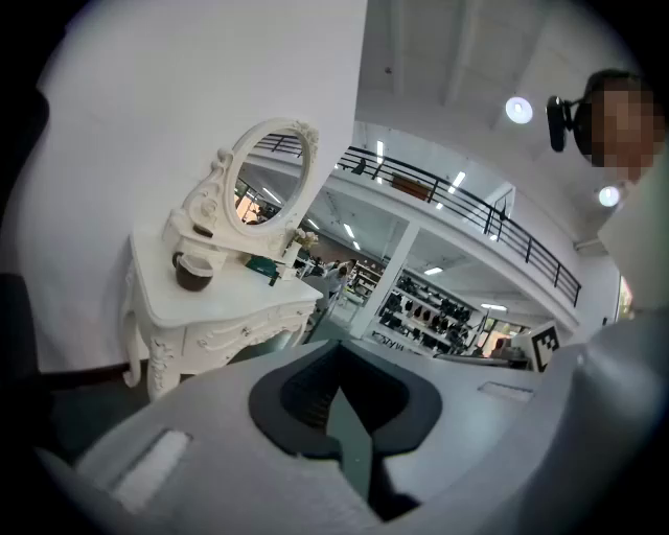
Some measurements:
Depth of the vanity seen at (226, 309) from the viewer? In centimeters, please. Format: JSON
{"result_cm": 36.1}
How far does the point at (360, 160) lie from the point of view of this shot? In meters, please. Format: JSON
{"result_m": 3.414}
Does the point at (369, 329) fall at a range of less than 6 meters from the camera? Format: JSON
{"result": true}
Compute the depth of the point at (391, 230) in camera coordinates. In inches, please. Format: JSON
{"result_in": 150.3}
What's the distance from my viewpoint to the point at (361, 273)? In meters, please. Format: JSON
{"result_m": 5.378}
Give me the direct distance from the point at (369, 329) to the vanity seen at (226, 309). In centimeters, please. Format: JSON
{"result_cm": 290.3}
